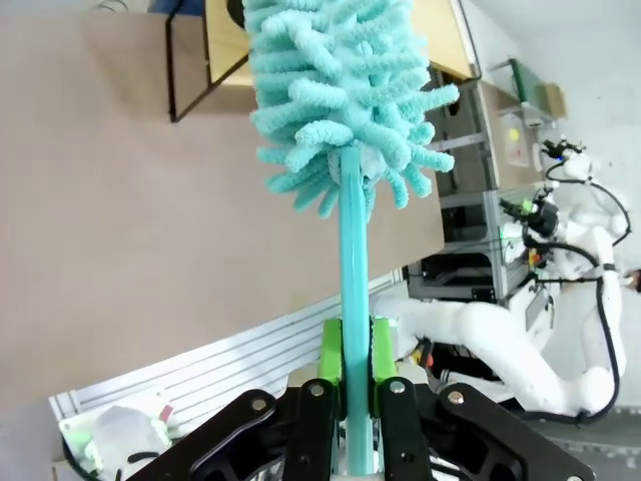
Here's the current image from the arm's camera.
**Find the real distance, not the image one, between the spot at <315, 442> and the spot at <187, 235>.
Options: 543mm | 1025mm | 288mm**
543mm

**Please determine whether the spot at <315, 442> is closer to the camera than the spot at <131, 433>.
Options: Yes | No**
Yes

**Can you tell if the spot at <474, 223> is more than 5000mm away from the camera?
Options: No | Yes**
No

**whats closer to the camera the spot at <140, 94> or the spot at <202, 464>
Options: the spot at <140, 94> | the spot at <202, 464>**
the spot at <202, 464>

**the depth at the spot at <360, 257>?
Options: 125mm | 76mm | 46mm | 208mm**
125mm

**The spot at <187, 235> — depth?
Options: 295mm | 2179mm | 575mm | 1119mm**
575mm

